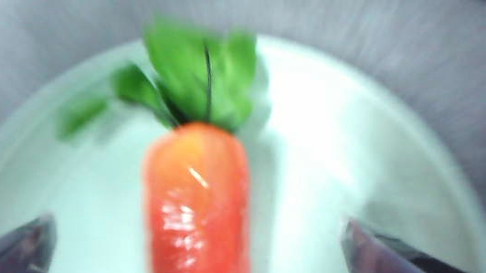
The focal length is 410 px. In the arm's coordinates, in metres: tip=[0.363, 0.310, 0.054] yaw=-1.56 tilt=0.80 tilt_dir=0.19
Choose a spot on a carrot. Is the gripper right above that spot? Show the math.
Carrot: at (198, 219)
Going straight down, the gripper lands at: (201, 224)
Offset right in the picture: about -0.001 m
Offset up in the picture: about 0.002 m
Picture right, in the arm's axes = (cos(yaw), sin(yaw)) = (cos(-1.56), sin(-1.56)) = (0.011, -1.000)
Picture up, in the arm's axes = (-sin(yaw), cos(yaw)) = (1.000, 0.011)
Move = offset right * picture right + offset up * picture up = -0.001 * (0.011, -1.000) + 0.002 * (1.000, 0.011) = (0.002, 0.001) m
Target = tip + move = (0.363, 0.310) + (0.002, 0.001) = (0.365, 0.311) m
Distance to move = sqrt(0.002^2 + 0.001^2) = 0.002 m
Lined up (within 0.02 m)? 0.002 < 0.02, so yes
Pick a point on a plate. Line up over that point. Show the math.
Plate: at (340, 183)
Going straight down, the gripper lands at: (201, 224)
Offset right in the picture: about 0.051 m
Offset up in the picture: about 0.023 m
Picture right, in the arm's axes = (cos(yaw), sin(yaw)) = (cos(-1.56), sin(-1.56)) = (0.011, -1.000)
Picture up, in the arm's axes = (-sin(yaw), cos(yaw)) = (1.000, 0.011)
Move = offset right * picture right + offset up * picture up = 0.051 * (0.011, -1.000) + 0.023 * (1.000, 0.011) = (0.024, -0.051) m
Target = tip + move = (0.363, 0.310) + (0.024, -0.051) = (0.387, 0.259) m
Distance to move = sqrt(0.024^2 + (-0.051)^2) = 0.056 m
Lined up to begin with (within 0.02 m)? 0.056 >= 0.02, so no
